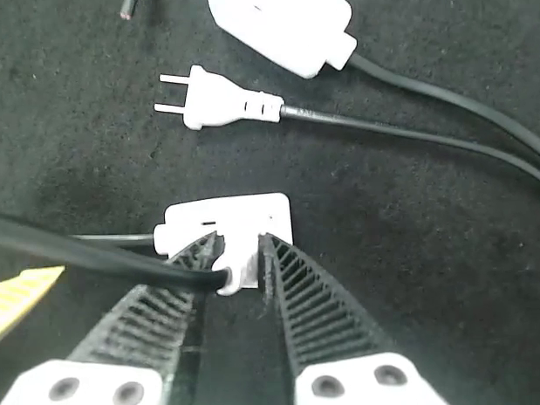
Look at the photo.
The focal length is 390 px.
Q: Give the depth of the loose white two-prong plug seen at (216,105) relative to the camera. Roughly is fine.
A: 0.16 m
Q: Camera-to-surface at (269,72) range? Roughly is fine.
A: 0.16 m
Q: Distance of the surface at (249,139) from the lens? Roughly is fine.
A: 0.16 m
